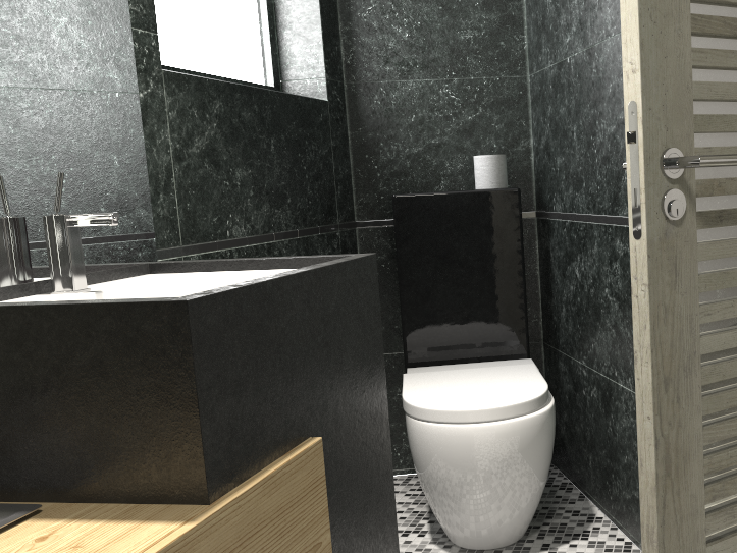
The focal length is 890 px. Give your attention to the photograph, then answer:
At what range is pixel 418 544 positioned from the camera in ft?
9.93

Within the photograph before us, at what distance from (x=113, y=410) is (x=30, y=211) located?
0.66m

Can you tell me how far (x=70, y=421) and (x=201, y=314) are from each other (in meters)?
0.28

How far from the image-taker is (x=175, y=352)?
1.44 meters

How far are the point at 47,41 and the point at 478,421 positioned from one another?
147 centimetres

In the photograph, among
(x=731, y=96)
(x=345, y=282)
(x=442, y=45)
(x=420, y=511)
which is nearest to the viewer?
(x=731, y=96)

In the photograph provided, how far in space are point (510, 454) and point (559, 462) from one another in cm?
103

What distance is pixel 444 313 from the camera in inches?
136

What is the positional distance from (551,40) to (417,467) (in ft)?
5.32

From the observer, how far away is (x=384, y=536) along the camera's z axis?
7.01ft

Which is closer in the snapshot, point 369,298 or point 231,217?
point 369,298

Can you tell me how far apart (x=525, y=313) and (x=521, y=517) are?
2.96 ft

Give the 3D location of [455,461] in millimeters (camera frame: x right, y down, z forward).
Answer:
(259, 562, 2686)

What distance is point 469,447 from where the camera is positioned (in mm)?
2651

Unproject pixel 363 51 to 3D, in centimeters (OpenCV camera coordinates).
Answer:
(-1, -89, 362)

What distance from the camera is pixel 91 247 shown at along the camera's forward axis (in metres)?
2.14

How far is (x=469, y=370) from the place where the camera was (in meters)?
3.20

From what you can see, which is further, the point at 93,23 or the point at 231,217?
the point at 231,217

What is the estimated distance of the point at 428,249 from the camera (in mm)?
3444

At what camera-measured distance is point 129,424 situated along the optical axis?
1.48 metres

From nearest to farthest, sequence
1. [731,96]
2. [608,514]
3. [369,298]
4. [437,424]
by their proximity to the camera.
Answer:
[731,96] < [369,298] < [437,424] < [608,514]

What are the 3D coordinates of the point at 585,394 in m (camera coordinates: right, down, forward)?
(0.79, 0.43, 3.18)

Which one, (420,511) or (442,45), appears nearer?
(420,511)
